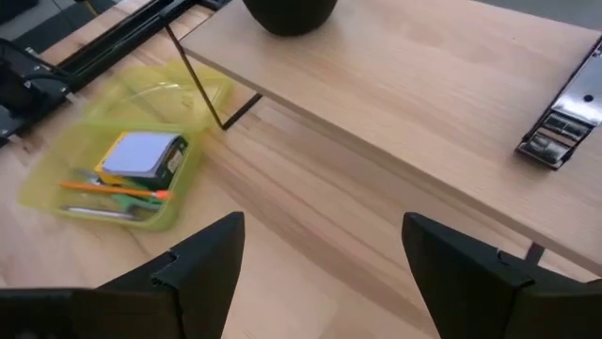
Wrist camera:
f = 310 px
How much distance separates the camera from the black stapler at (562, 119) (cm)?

17.7 centimeters.

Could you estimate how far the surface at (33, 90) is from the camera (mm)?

That's 515 millimeters.

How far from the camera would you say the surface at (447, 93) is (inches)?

9.4 inches, roughly.

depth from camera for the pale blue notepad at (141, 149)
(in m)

0.395 meters from the camera.

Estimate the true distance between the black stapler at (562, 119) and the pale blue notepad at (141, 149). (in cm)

It comes to 41.8 centimeters.

